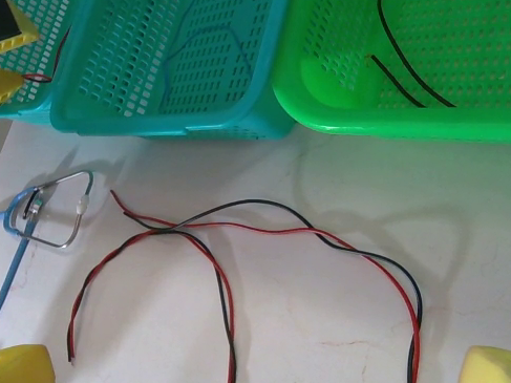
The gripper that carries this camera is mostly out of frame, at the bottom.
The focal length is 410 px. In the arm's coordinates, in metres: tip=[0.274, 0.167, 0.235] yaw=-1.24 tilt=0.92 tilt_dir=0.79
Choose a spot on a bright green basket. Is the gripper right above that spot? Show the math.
Bright green basket: at (506, 54)
Where the gripper would land: (422, 363)
Offset right in the image: about 0.084 m
Offset up in the image: about 0.212 m
Image right, in the arm's axes = (cos(yaw), sin(yaw)) = (cos(-1.24), sin(-1.24)) = (0.325, -0.946)
Image up, in the arm's axes = (-sin(yaw), cos(yaw)) = (0.946, 0.325)
Move = offset right * image right + offset up * image up = 0.084 * (0.325, -0.946) + 0.212 * (0.946, 0.325) = (0.228, -0.011) m
Goal = tip + move = (0.274, 0.167) + (0.228, -0.011) = (0.502, 0.156) m
Distance to move = sqrt(0.228^2 + (-0.011)^2) = 0.228 m
Lined up (within 0.02 m)? 0.228 >= 0.02, so no
